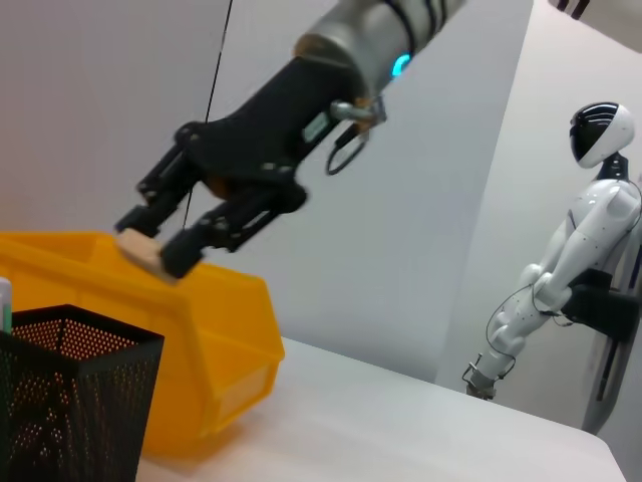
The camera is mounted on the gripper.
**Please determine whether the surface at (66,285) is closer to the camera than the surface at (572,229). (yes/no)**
Yes.

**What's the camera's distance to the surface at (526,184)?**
243 centimetres.

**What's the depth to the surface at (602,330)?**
192 centimetres.

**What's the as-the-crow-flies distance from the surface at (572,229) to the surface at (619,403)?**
56 centimetres.

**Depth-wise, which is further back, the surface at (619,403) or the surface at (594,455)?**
The surface at (619,403).

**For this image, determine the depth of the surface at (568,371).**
243 centimetres.

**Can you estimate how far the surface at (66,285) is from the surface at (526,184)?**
224 centimetres.

